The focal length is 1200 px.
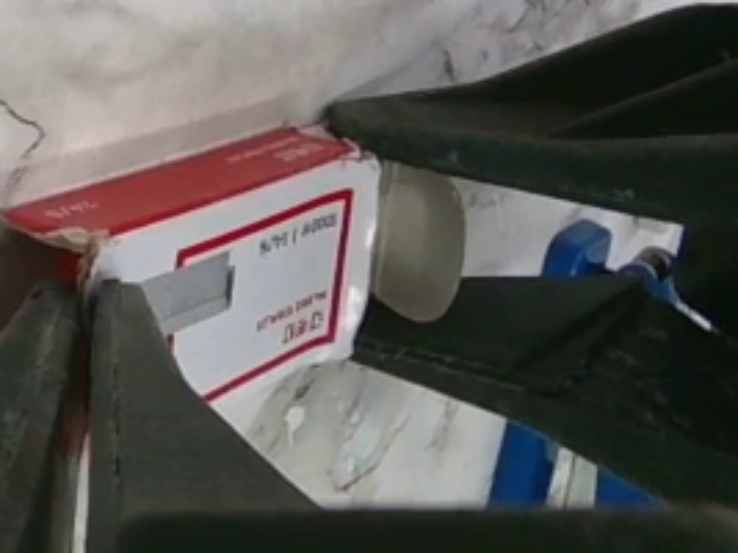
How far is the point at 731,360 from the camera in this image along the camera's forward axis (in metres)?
0.214

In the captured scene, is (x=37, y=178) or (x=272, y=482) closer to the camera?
(x=272, y=482)

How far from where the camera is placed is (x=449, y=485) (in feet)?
1.114

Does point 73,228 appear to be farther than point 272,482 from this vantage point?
Yes

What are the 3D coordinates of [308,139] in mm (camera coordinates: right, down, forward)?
(-10, -22, 193)

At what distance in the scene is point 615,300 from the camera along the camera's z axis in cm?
22.8

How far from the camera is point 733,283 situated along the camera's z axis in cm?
21.6

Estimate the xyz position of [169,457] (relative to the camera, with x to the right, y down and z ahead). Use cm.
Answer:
(-1.5, 1.3, 9.0)

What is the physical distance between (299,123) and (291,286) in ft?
0.114

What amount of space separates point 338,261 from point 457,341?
0.106 feet

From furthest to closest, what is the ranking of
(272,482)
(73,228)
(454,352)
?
(454,352) > (73,228) > (272,482)

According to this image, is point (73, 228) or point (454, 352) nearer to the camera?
point (73, 228)

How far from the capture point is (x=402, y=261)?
8.59 inches

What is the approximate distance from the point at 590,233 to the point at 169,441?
28.1 cm

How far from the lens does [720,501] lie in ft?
0.649

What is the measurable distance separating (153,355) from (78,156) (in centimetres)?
5.1

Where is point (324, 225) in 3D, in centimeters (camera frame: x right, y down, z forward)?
(-0.7, -0.8, 18.6)

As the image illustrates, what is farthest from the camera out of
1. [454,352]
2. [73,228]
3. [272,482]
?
[454,352]

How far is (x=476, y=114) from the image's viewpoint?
206mm

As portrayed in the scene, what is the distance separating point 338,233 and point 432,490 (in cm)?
15.3

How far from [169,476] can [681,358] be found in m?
0.144

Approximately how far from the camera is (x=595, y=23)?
32.6 centimetres

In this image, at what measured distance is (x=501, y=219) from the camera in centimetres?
30.9
